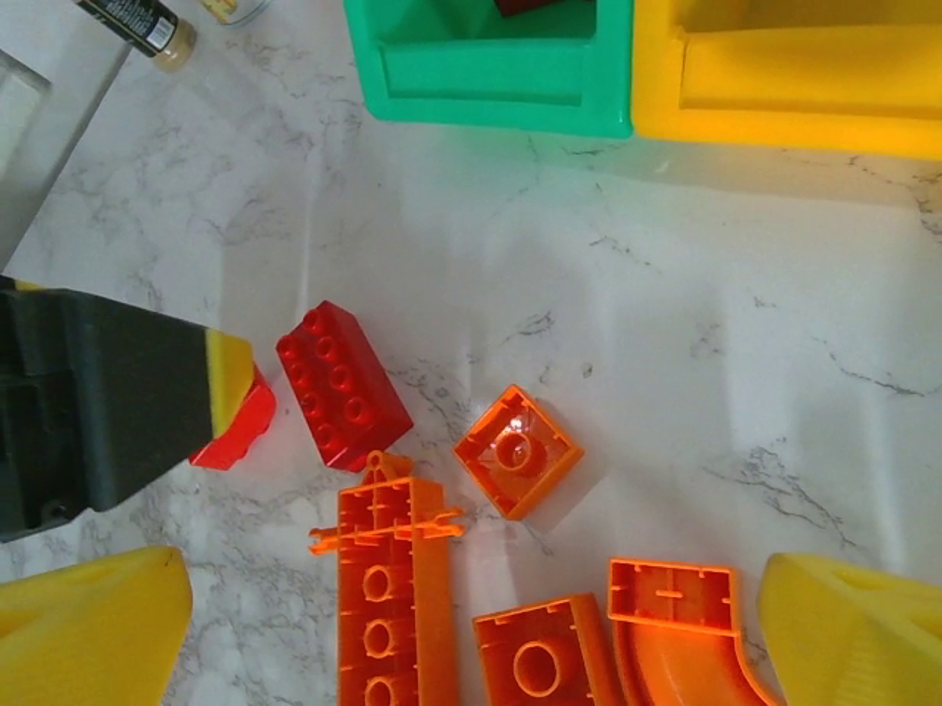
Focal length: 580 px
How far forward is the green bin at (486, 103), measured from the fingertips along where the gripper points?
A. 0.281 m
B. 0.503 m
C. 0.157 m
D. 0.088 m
C
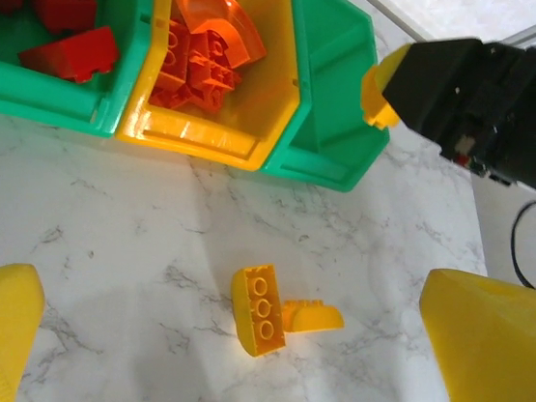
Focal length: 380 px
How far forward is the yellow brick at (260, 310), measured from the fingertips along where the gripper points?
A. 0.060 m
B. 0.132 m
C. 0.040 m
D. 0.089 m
B
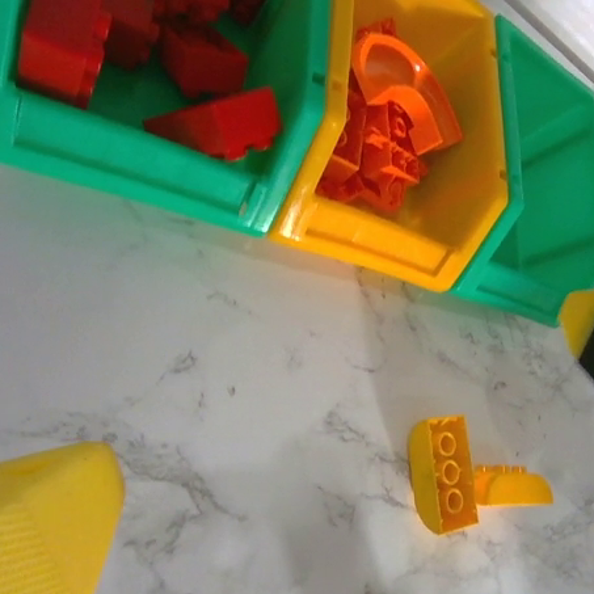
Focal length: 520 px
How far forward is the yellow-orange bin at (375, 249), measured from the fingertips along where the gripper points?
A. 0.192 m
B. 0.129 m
A
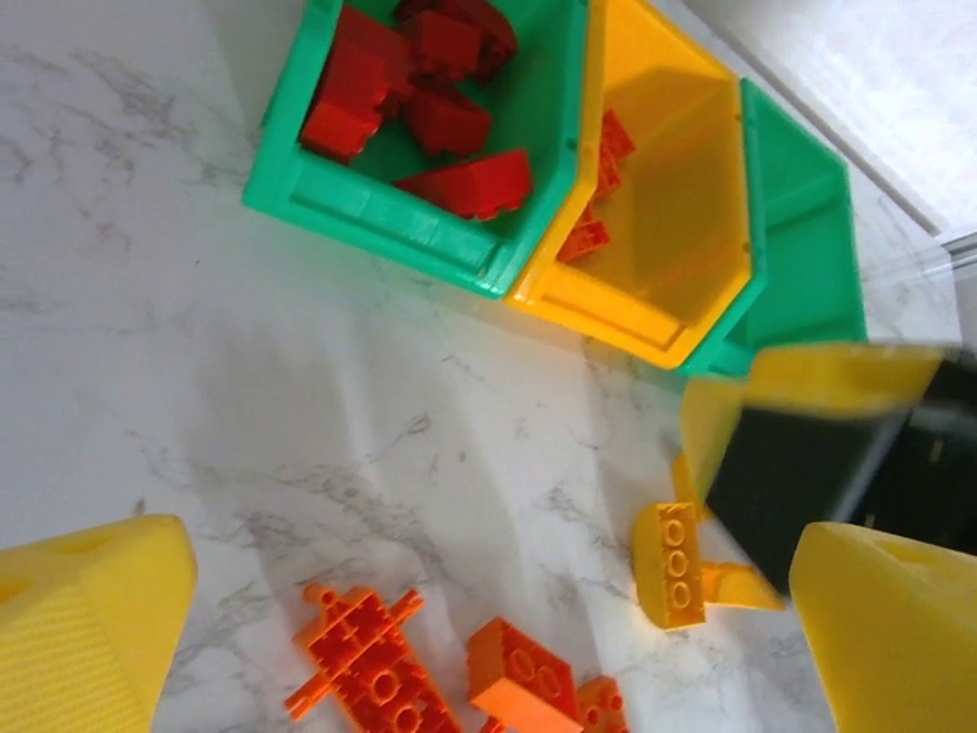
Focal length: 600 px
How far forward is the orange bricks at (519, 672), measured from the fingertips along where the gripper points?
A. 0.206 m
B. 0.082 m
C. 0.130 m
B
